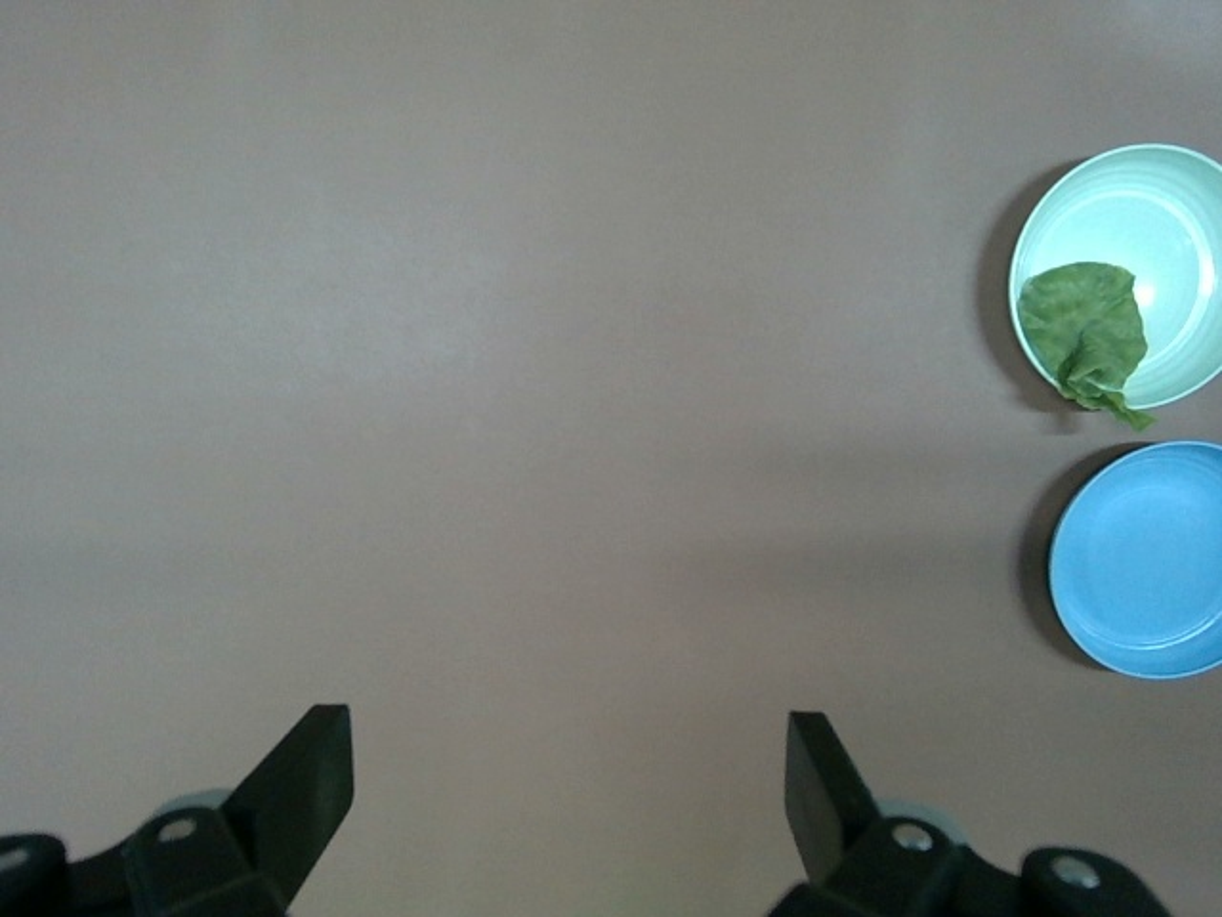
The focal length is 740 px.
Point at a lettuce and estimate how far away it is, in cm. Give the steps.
Pixel: (1087, 331)
Edges: (1069, 264), (1099, 410)
Span in the image = sqrt((1099 - 1069)^2 + (410 - 264)^2) = 149 px
True span ≈ 11.9 cm
Depth = focal length * true span / span in the image = 740 * 11.9 / 149 = 59.1 cm
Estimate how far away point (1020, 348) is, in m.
0.592
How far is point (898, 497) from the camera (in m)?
0.606
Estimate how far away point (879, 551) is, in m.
0.611
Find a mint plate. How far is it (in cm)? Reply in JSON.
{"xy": [1165, 230], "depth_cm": 57.5}
